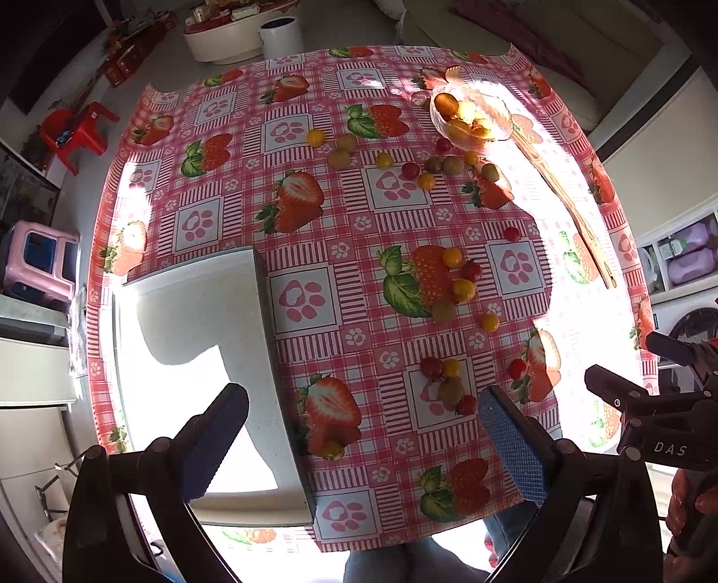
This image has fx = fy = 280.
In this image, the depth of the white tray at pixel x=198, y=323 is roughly 11 in.
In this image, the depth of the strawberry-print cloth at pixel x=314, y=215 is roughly 12 in.
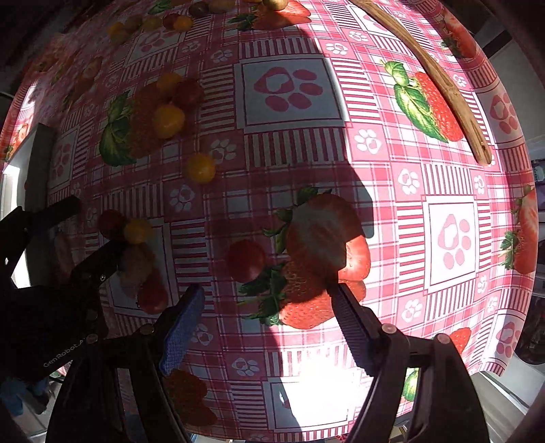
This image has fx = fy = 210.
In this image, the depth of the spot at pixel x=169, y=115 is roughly 4 in.
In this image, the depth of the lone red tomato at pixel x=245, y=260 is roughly 4 in.
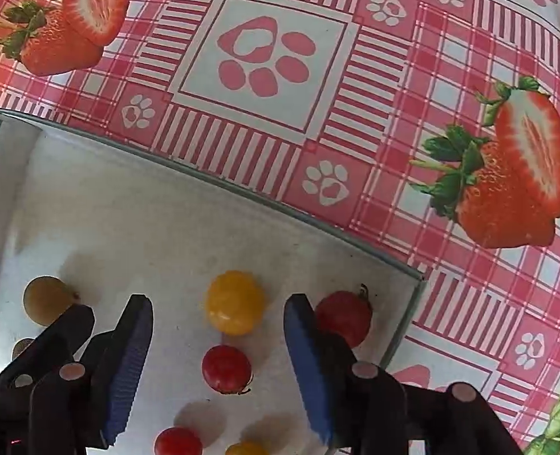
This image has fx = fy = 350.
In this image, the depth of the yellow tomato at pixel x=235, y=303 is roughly 5 in.
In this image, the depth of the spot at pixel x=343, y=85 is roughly 6 in.
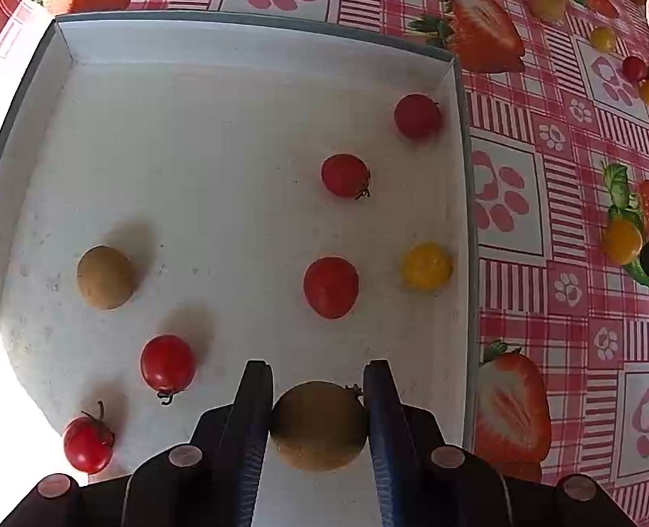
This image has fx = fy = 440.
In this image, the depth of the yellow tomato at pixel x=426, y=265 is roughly 7 in.
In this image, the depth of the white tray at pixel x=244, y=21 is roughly 7 in.
